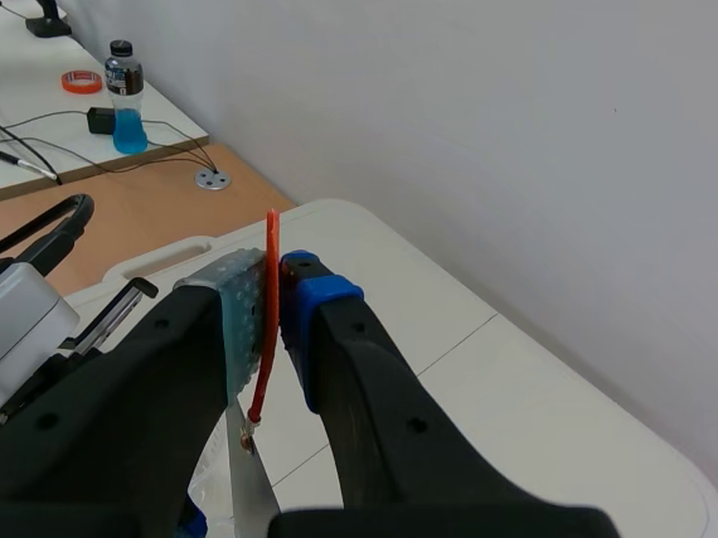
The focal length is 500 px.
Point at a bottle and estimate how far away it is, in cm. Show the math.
Pixel: (122, 68)
Edge pixels: (121, 41), (131, 153)
Span in pixels = √((131 − 121)² + (153 − 41)²) = 112 px
True span ≈ 22.1 cm
Distance from the camera = focal length × true span ÷ span in pixels = 500 × 22.1 ÷ 112 = 98.7 cm
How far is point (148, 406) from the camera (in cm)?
7.7
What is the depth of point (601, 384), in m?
0.661
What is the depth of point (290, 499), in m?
0.389
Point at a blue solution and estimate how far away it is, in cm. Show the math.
Pixel: (129, 134)
Edge pixels: (130, 108), (130, 153)
Span in pixels = 153 − 108 = 45 px
True span ≈ 9.0 cm
Distance from the camera = focal length × true span ÷ span in pixels = 500 × 9.0 ÷ 45 = 100.0 cm
